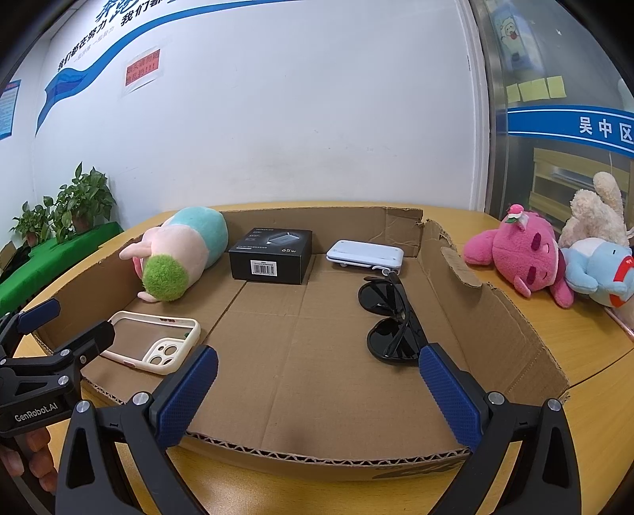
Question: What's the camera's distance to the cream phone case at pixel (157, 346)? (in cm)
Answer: 20.3 cm

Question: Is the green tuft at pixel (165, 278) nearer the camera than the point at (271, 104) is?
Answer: yes

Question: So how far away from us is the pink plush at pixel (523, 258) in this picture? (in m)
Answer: 0.257 m

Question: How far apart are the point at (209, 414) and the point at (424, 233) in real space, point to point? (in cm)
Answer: 36.8 cm

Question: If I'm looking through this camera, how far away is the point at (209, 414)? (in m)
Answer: 0.149 m

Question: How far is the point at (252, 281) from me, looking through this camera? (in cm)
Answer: 32.8 cm

